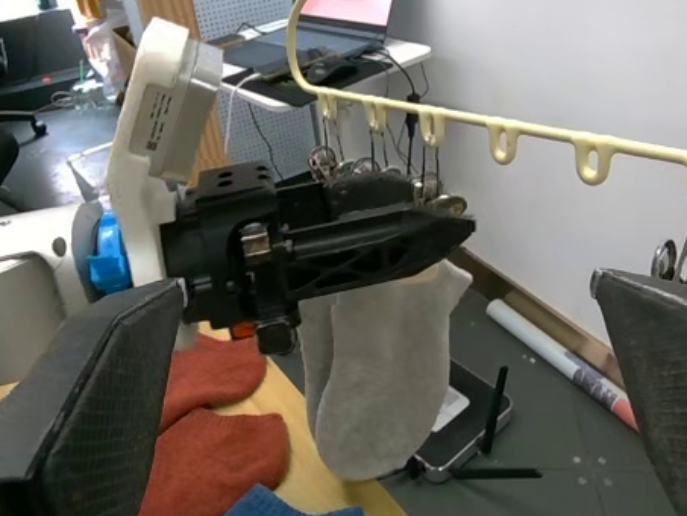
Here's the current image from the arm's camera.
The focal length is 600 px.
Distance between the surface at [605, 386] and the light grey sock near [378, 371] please That's roughly 86.4 centimetres.
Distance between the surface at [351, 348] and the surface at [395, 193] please That's roughly 11.0 centimetres.
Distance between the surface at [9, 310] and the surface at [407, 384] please That's roughly 21.5 centimetres.
